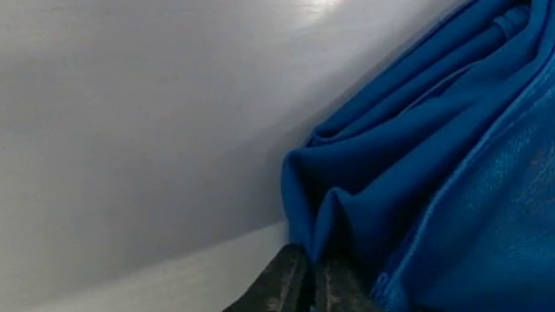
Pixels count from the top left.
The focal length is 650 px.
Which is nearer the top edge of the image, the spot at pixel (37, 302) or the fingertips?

The fingertips

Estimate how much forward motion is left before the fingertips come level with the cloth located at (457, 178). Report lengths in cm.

About 1.2 cm

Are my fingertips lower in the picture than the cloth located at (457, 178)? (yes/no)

Yes

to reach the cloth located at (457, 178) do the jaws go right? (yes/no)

Yes

